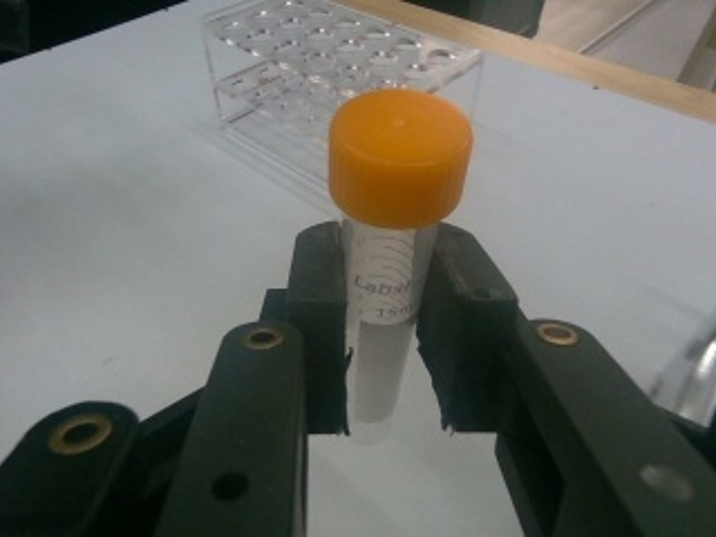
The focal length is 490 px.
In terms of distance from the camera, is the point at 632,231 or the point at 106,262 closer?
the point at 106,262

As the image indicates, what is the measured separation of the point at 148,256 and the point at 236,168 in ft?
0.28

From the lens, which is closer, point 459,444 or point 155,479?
point 155,479

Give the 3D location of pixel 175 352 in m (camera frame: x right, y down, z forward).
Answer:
(-0.083, 0.038, 0.218)

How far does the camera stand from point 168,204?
287 mm

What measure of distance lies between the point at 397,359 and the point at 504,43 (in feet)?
1.58

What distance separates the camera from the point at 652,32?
218.4 cm

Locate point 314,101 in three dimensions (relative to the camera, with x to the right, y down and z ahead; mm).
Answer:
(-25, -95, 276)

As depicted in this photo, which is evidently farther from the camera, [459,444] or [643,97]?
[643,97]

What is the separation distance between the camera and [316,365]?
7.9 cm

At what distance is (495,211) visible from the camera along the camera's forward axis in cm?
28.9

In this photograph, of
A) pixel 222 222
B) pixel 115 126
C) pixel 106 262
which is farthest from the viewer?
pixel 115 126

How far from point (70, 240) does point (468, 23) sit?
17.85 inches

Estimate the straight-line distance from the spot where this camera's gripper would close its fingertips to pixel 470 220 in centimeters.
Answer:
18.3

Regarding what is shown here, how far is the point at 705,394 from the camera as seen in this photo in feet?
0.45

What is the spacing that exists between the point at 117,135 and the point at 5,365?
186mm

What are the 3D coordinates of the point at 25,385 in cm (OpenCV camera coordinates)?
(-14.4, 5.1, 20.5)

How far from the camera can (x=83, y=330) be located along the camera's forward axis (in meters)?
0.23

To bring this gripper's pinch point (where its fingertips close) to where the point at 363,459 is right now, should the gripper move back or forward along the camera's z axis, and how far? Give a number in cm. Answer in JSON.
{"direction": "forward", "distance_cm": 7.6}

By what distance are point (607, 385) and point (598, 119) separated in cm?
35.1

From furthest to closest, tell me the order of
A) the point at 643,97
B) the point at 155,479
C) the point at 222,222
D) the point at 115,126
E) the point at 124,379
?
1. the point at 643,97
2. the point at 115,126
3. the point at 222,222
4. the point at 124,379
5. the point at 155,479

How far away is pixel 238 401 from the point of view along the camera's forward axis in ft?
0.20

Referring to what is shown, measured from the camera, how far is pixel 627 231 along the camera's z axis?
27.9 centimetres

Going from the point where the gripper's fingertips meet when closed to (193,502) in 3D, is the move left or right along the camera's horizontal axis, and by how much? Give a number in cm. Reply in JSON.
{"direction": "left", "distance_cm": 2.2}

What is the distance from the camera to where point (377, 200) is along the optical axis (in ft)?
0.21

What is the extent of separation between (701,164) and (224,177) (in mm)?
311

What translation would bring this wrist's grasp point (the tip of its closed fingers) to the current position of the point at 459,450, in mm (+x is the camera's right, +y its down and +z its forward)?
(34, 65, 79)
